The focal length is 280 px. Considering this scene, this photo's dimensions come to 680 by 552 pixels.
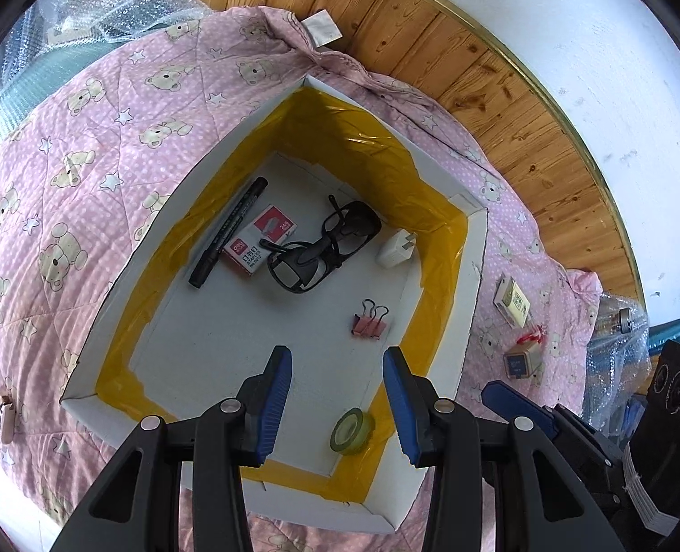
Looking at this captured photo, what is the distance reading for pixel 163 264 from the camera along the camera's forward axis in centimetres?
17.0

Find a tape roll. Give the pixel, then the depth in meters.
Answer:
(352, 430), 0.228 meters

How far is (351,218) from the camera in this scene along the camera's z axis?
0.979 ft

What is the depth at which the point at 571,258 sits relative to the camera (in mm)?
510

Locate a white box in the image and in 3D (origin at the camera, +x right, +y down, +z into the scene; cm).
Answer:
(472,265), at (11.9, -1.0, 22.9)

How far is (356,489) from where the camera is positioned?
0.18m

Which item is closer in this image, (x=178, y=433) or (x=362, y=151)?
(x=178, y=433)

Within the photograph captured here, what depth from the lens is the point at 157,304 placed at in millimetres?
194

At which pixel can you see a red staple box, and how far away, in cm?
(259, 234), 25.6 cm

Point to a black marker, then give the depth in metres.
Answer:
[228, 231], 0.246 metres

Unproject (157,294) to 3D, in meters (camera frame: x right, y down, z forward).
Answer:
(-0.144, 0.014, 0.184)

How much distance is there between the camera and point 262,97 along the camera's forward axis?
0.32m

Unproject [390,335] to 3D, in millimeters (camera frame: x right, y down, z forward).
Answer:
(57, 67, 299)

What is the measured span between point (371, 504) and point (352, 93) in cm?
51.4

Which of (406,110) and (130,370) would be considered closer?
(130,370)

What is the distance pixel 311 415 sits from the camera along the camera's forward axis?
0.801 feet

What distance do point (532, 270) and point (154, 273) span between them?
0.61m

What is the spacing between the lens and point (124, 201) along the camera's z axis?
0.700ft

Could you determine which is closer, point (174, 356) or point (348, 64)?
point (174, 356)

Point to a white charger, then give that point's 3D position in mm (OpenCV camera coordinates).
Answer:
(397, 250), at (61, -27, 289)

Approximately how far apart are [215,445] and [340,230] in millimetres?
247

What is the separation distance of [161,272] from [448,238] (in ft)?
0.93

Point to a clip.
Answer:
(1, 410)
